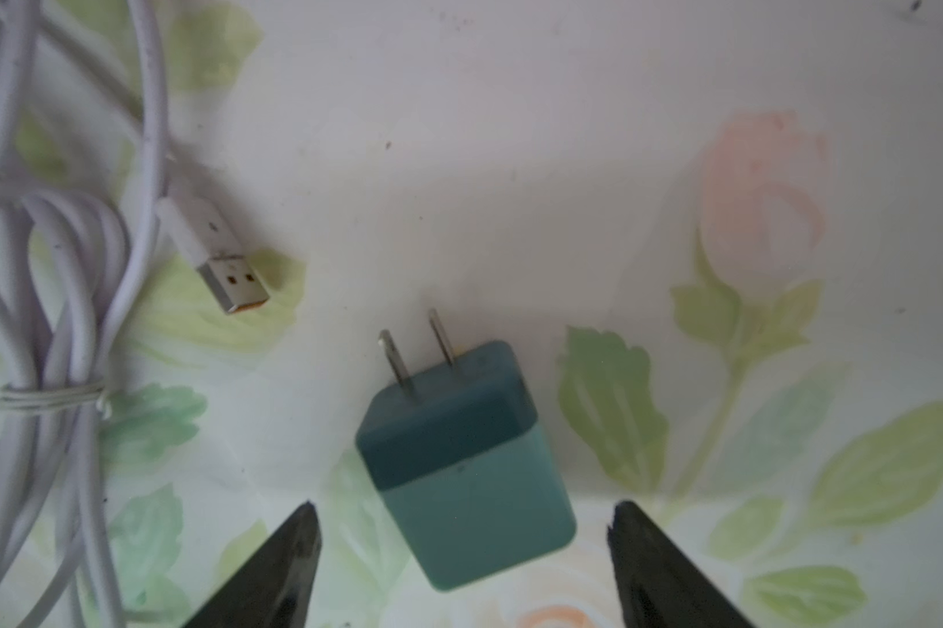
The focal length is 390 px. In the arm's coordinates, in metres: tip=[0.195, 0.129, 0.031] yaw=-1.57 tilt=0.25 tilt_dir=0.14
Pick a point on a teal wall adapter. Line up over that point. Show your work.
Teal wall adapter: at (462, 464)
Where the gripper would land: (468, 518)
Offset right in the image: about -0.001 m
Offset up in the image: about 0.014 m
Image right, in the arm's axes = (cos(yaw), sin(yaw)) = (cos(-1.57), sin(-1.57)) = (0.001, -1.000)
Image up, in the arm's axes = (-sin(yaw), cos(yaw)) = (1.000, 0.001)
Move = offset right * image right + offset up * image up = -0.001 * (0.001, -1.000) + 0.014 * (1.000, 0.001) = (0.014, 0.001) m
Target = tip + move = (0.195, 0.129) + (0.014, 0.001) = (0.209, 0.130) m
Length of the move = sqrt(0.014^2 + 0.001^2) = 0.014 m
Already lined up (within 0.02 m)? 0.014 < 0.02, so yes
